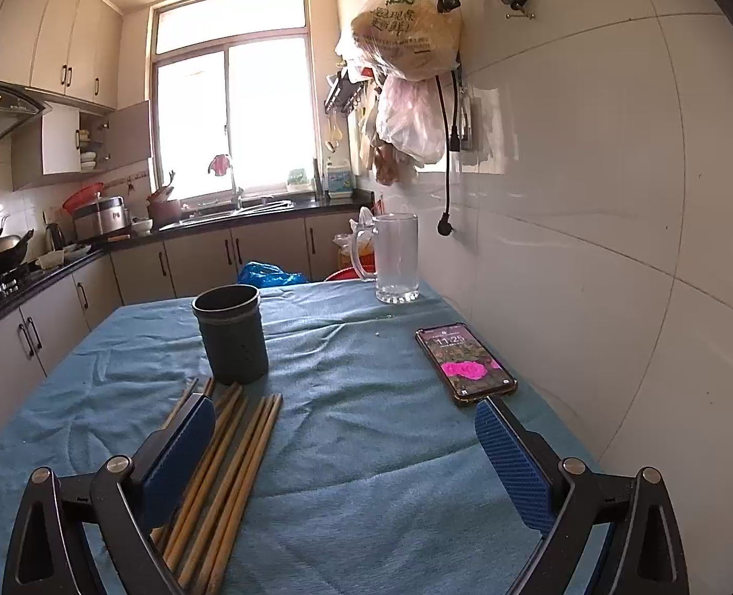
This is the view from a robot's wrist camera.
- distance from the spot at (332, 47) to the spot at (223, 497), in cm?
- 234.7cm
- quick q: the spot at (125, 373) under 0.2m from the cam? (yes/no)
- no
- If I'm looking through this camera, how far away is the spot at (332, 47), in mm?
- 1649mm
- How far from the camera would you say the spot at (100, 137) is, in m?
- 1.431m
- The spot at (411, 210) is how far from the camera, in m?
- 1.041m
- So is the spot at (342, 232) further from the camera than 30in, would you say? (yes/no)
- yes
